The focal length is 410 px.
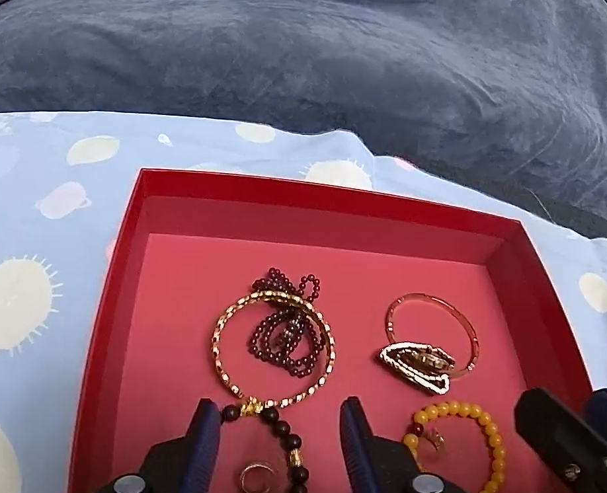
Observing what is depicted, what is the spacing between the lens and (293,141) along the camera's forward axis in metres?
0.333

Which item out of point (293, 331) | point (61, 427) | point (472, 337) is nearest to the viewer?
point (61, 427)

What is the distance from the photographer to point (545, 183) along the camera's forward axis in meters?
0.828

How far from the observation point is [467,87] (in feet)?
2.433

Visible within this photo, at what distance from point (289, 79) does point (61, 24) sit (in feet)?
1.515

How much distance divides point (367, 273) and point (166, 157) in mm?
169

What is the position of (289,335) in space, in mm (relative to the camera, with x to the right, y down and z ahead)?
(-7, 45, 201)

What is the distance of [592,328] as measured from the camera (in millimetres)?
273

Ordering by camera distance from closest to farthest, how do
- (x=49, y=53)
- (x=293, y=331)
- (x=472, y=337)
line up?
(x=293, y=331) < (x=472, y=337) < (x=49, y=53)

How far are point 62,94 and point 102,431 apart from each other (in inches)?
28.24

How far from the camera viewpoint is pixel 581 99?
87.7 cm

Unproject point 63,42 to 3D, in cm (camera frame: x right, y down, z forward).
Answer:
(-43.4, -40.1, 59.7)

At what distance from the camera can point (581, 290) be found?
301mm

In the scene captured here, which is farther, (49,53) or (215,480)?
(49,53)

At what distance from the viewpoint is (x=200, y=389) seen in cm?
17.7

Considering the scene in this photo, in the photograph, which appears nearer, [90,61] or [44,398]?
[44,398]

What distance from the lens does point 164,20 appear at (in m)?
0.645

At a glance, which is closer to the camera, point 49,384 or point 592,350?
point 49,384

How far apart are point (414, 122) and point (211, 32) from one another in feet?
1.347

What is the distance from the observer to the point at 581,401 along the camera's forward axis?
0.172 metres

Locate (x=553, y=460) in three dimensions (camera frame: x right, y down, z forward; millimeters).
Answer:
(79, 62, 95)

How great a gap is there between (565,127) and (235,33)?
0.740m

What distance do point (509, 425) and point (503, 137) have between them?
0.734m
